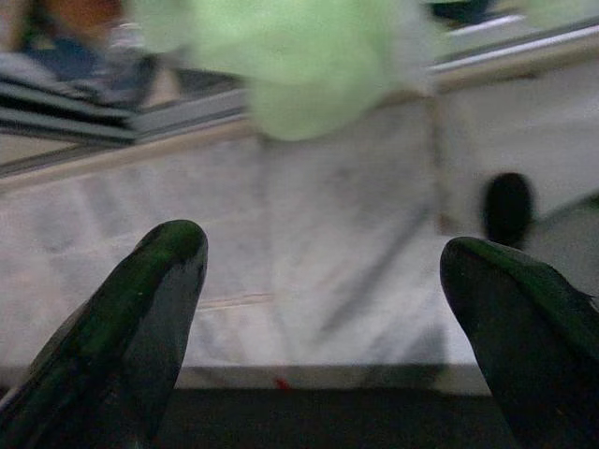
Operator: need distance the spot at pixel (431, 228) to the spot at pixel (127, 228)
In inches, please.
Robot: approx. 23.1 in
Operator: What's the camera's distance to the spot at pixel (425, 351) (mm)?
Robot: approx. 688 mm
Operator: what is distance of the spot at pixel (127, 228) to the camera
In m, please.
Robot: approx. 0.773 m
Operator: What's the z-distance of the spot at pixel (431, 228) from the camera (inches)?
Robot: approx. 24.9 in
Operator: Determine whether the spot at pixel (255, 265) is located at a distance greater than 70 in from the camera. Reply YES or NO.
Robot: NO
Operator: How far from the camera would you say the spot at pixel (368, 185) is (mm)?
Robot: approx. 649 mm
